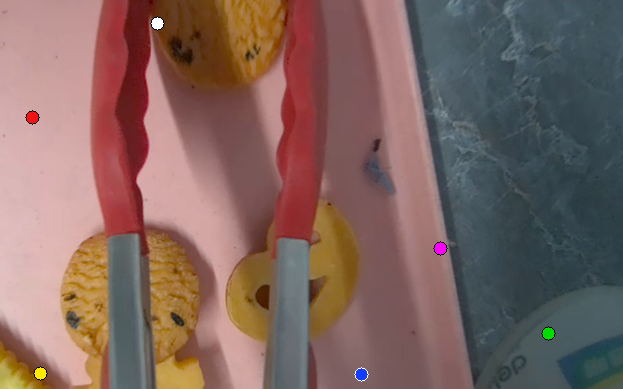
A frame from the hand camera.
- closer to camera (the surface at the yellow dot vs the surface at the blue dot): the surface at the yellow dot
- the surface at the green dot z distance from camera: 18.2 centimetres
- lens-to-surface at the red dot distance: 13.0 centimetres
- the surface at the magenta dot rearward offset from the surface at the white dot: 2.8 centimetres
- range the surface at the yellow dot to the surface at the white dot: 11.1 centimetres
